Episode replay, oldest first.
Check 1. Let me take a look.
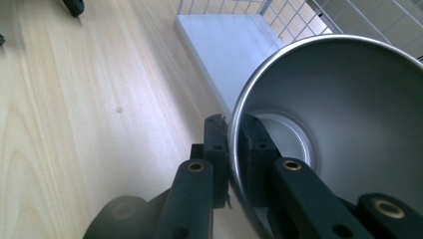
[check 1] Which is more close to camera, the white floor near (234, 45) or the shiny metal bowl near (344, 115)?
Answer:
the shiny metal bowl
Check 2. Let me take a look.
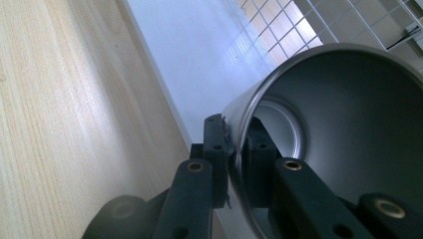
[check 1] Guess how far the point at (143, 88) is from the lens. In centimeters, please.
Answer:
23.0 centimetres
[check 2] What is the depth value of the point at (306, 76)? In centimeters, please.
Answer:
13.9 centimetres
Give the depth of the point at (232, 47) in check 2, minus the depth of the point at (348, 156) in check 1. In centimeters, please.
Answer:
8.5 centimetres
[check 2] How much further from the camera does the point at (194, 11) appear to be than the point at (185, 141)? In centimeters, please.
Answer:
6.2 centimetres
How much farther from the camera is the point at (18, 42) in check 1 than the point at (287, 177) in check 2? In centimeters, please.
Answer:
14.6 centimetres
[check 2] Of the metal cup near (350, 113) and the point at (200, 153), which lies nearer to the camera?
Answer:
the point at (200, 153)
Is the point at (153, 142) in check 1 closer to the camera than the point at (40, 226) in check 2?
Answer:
no
